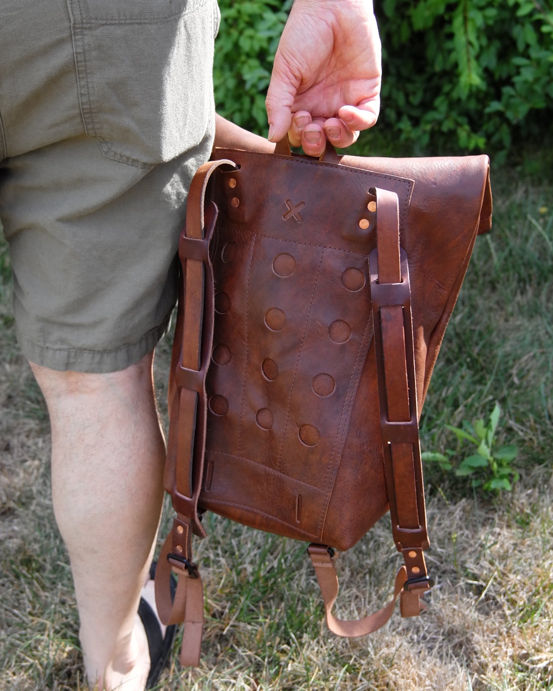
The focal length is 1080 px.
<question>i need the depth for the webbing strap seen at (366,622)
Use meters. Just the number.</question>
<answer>1.104</answer>
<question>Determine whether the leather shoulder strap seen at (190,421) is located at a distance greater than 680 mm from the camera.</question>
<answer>yep</answer>
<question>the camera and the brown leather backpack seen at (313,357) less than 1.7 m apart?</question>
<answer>yep</answer>
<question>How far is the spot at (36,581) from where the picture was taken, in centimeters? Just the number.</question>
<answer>133.7</answer>
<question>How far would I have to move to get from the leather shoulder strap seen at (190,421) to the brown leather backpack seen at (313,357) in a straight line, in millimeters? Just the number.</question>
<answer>138</answer>
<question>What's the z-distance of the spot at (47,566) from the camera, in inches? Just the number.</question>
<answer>53.2</answer>
